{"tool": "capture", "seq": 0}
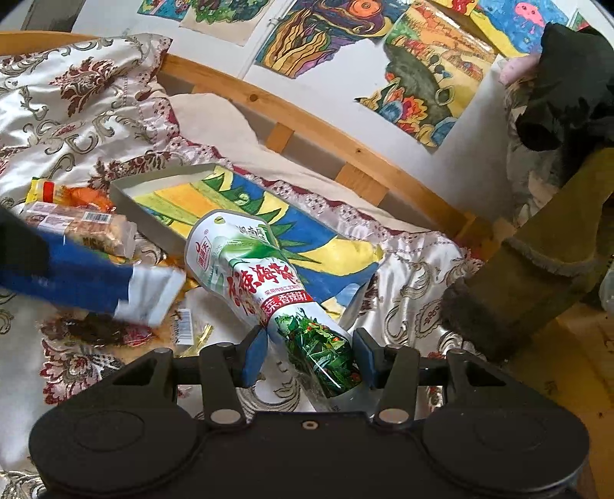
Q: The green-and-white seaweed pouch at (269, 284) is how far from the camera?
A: approx. 0.139 metres
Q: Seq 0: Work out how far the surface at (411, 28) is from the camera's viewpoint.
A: approx. 0.504 metres
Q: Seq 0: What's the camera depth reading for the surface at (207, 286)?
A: approx. 0.162 metres
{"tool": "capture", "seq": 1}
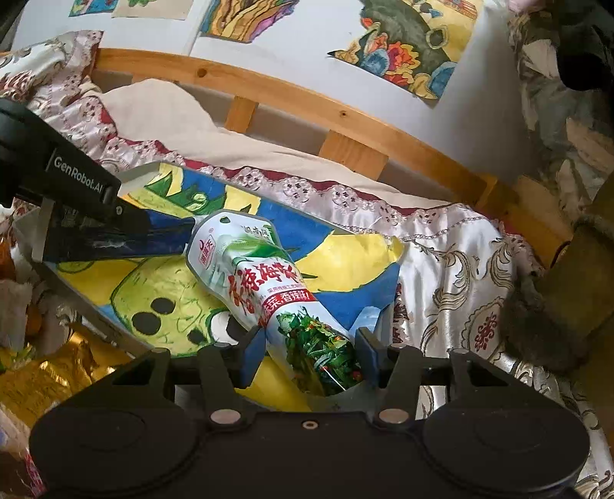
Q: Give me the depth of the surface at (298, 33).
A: approx. 0.434 metres
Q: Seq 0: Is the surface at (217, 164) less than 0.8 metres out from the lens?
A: yes
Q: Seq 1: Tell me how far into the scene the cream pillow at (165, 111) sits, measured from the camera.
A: approx. 0.415 metres
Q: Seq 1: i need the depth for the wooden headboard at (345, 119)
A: approx. 0.461 metres
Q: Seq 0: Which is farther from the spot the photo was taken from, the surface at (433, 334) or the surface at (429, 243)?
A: the surface at (429, 243)
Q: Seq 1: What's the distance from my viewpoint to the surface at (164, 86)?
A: approx. 0.416 metres
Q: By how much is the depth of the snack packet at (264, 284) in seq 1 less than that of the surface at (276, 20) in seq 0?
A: 0.407 metres
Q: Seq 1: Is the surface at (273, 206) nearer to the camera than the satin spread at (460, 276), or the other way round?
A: the satin spread at (460, 276)
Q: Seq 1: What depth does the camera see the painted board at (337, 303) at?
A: approx. 0.277 metres
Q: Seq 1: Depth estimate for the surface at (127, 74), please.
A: approx. 0.427 metres
